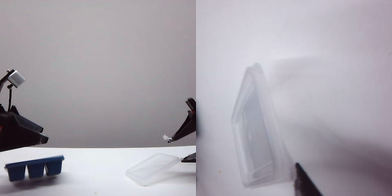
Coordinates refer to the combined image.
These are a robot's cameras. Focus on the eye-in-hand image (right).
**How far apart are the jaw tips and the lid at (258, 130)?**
It's 9.6cm.

